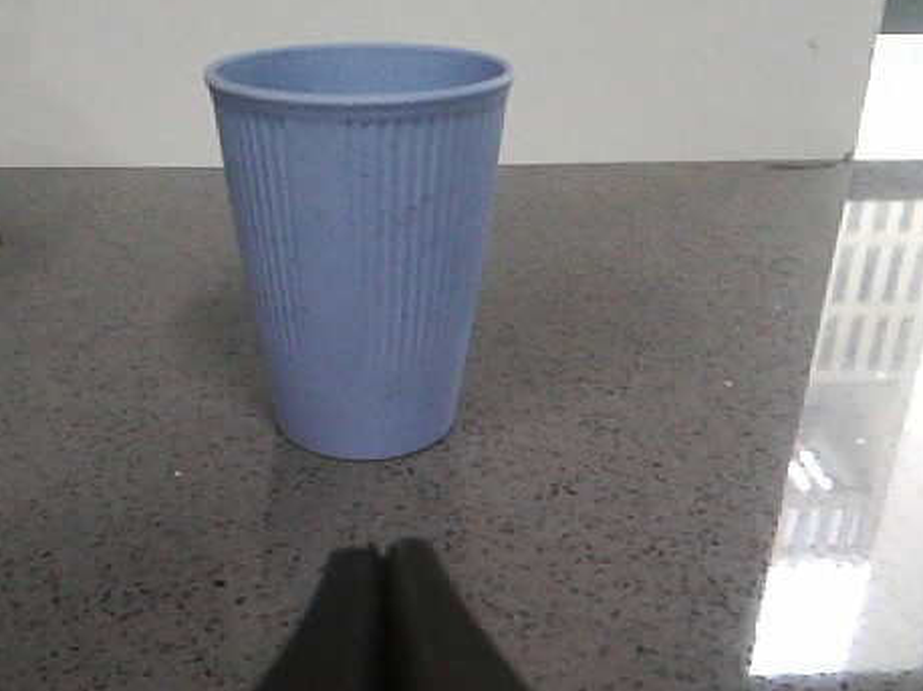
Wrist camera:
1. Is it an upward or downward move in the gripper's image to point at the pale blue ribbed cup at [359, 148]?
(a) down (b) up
(b)
